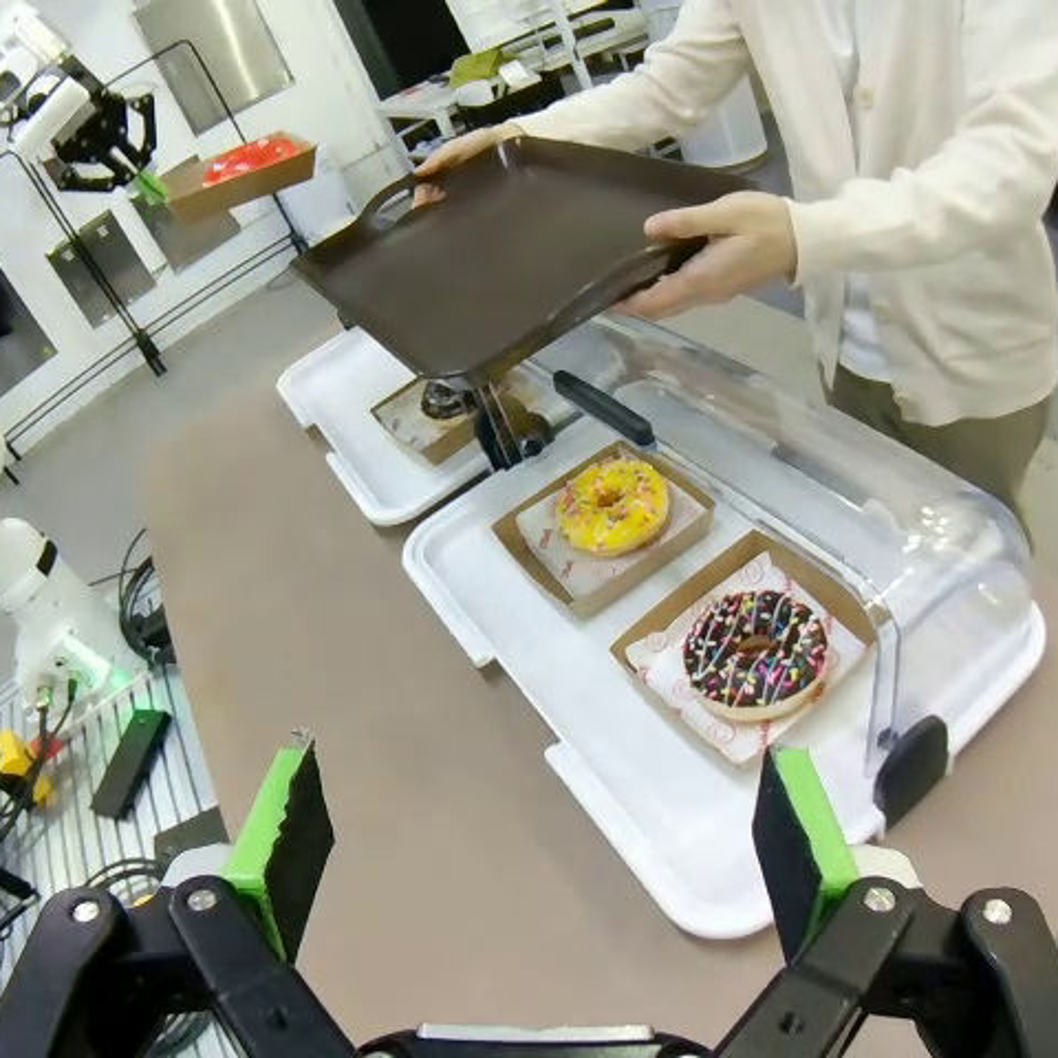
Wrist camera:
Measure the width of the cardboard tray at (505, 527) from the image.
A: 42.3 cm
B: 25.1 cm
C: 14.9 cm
C
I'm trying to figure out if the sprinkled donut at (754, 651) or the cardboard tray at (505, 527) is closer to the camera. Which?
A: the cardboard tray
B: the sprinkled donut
B
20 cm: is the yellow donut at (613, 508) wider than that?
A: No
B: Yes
A
